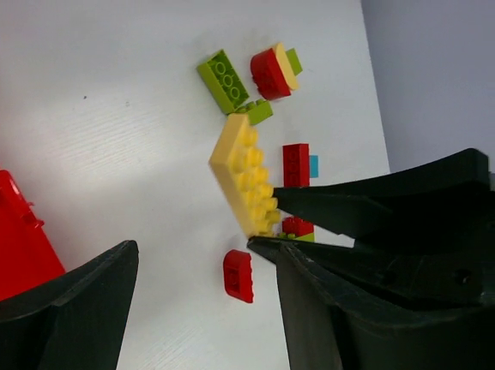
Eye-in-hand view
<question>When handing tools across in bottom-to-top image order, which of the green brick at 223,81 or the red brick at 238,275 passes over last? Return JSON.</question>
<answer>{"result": "the green brick"}</answer>
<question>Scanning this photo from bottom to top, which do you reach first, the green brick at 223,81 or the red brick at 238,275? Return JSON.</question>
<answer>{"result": "the red brick"}</answer>
